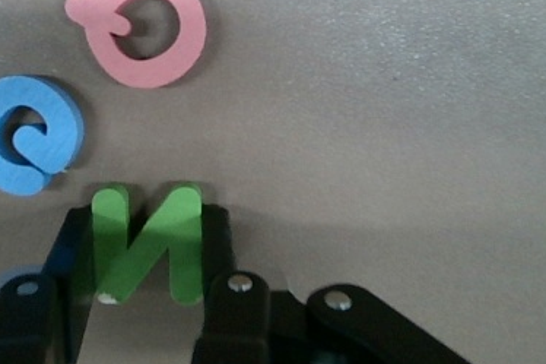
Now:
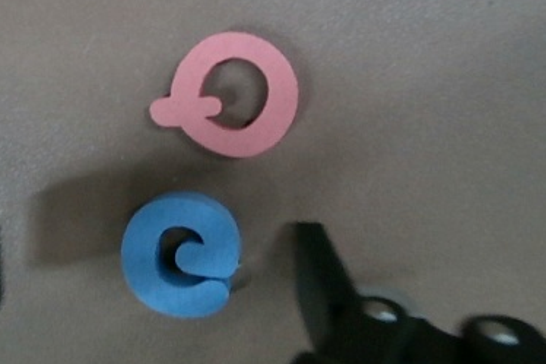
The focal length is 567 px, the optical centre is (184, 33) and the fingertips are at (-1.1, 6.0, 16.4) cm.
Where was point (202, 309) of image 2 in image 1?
[12, 186]
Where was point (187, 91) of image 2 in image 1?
[108, 1]
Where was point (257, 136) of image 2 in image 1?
[143, 73]
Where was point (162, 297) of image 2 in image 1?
out of view
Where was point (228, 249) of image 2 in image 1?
[63, 151]
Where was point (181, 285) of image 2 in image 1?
[6, 159]
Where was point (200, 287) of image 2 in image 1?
[22, 169]
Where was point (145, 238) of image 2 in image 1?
out of view
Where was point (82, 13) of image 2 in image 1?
out of view
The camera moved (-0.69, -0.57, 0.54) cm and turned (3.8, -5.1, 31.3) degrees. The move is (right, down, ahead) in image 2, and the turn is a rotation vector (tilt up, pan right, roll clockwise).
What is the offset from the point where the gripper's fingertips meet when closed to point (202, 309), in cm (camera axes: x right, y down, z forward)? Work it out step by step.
In image 1: (12, 186)
Lens distortion: small
Without the rotation = (12, 186) rotated by (-3.8, 5.1, -31.3) degrees = (174, 278)
Disparity in y = 278 - 309 = -31 px
Pixels from centre = 278 - 33 = 245 px
Depth = (focal length * move down - pixels from centre * move ahead) / disparity = (567 * (-0.57) - 245 * 0.54) / (-31) = (-323.19 - 132.3) / (-31) = -455.49 / (-31) = 14.7 cm
Right of the camera = (x - centre x) * depth / focal length = (202 - 184) * 14.7 / 567 = 0.5 cm
Down from the camera = (y - centre y) * depth / focal length = (309 - 33) * 14.7 / 567 = 7.2 cm
From the fingertips = (right, down, depth) - fingertips = (0.5, 7.2, 14.7) - (-1.1, 6.0, 16.4) = (1.6, 1.2, -1.7) cm
Would the fingertips close on that exact spot? maybe
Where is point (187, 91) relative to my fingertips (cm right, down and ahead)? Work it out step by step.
In image 1: (108, 1)
Lens distortion: small
Without the rotation = (108, 1) rotated by (-3.8, 5.1, -31.3) degrees = (161, 67)
Disparity in x = 161 - 187 = -26 px
Pixels from centre = 161 - 184 = -23 px
Depth = (focal length * move right - pixels from centre * move ahead) / disparity = (567 * (-0.69) - (-23) * 0.54) / (-26) = (-391.23 - (-12.42)) / (-26) = -378.81 / (-26) = 14.6 cm
Right of the camera = (x - centre x) * depth / focal length = (187 - 184) * 14.6 / 567 = 0.1 cm
Down from the camera = (y - centre y) * depth / focal length = (91 - 33) * 14.6 / 567 = 1.5 cm
From the fingertips = (right, down, depth) - fingertips = (0.1, 1.5, 14.6) - (-1.1, 6.0, 16.4) = (1.2, -4.5, -1.8) cm
Would the fingertips close on that exact spot? no
